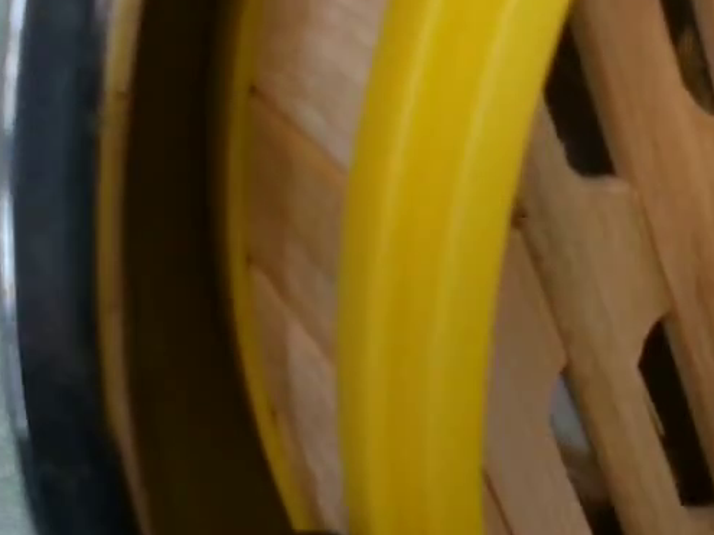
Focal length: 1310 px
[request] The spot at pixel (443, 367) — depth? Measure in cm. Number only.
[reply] 9.6
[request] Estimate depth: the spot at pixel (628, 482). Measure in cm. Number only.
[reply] 14.1
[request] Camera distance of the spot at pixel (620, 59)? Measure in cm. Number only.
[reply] 12.8
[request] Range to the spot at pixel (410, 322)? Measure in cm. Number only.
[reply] 9.5
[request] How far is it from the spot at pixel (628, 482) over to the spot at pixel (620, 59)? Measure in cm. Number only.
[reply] 4.6
